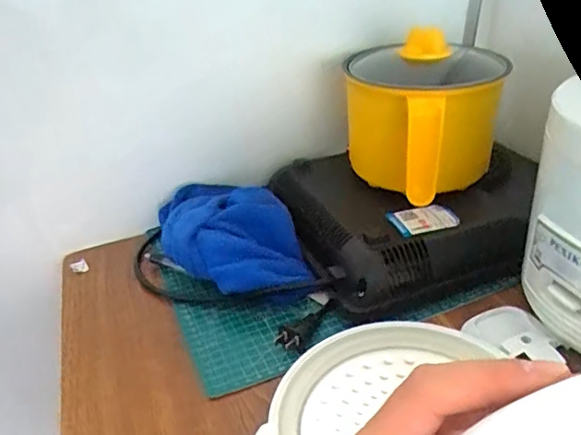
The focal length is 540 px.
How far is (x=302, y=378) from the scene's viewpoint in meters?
0.435

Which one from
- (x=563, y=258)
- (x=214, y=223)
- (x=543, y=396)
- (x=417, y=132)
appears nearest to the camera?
(x=543, y=396)

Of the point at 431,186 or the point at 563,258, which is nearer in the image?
the point at 563,258

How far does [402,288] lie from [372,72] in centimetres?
24.1

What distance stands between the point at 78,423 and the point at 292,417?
6.87 inches

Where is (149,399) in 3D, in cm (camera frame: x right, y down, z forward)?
(-11.8, 15.3, 45.5)

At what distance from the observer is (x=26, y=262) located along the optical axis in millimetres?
680

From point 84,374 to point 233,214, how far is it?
0.210m

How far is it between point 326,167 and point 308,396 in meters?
0.298

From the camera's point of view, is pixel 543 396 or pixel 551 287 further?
pixel 551 287

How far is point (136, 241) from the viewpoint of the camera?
673 millimetres

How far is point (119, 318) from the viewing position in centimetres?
55.0

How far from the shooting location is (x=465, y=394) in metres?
0.197

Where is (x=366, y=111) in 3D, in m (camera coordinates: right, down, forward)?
(0.079, -0.110, 0.566)

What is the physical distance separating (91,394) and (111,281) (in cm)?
16.0

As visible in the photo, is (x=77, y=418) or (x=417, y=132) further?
(x=417, y=132)

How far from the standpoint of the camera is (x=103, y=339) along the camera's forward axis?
52.8cm

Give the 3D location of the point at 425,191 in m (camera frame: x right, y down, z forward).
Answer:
(0.132, -0.026, 0.528)

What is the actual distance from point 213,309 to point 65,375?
0.478 ft

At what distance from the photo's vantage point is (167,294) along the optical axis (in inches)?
22.80

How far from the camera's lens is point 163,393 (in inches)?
18.09

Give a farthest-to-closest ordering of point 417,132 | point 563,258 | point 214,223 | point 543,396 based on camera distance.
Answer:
1. point 214,223
2. point 417,132
3. point 563,258
4. point 543,396

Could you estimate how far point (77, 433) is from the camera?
42.8 centimetres
